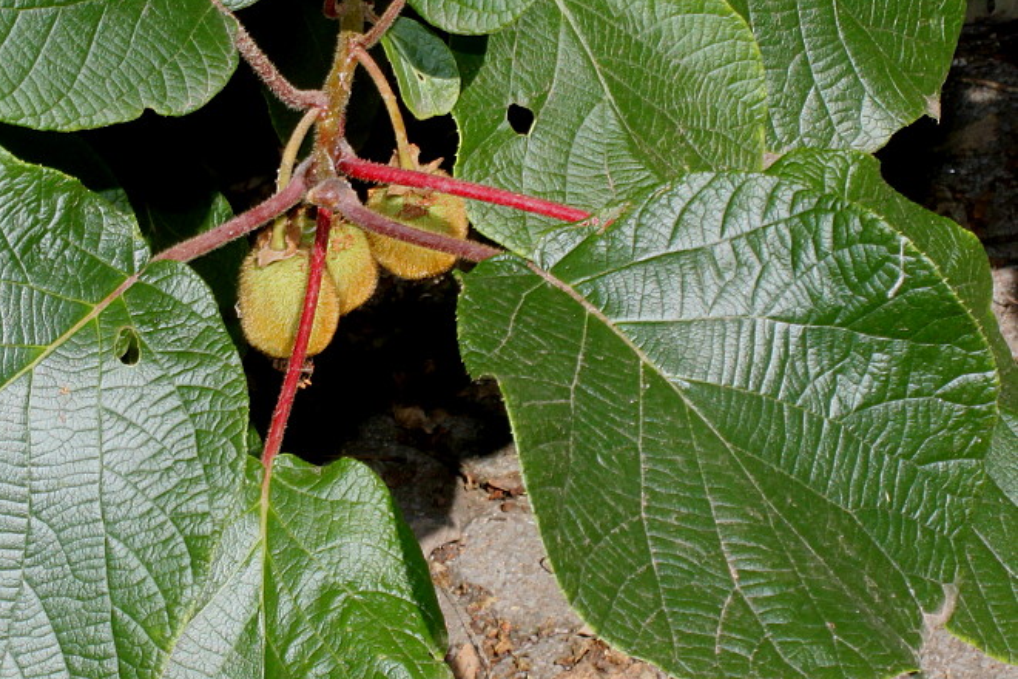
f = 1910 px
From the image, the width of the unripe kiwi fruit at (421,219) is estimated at 0.03 meters.
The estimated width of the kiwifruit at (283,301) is 0.03 meters.
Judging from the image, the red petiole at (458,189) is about 0.07 meters long.
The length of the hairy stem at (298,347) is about 0.08 meters.
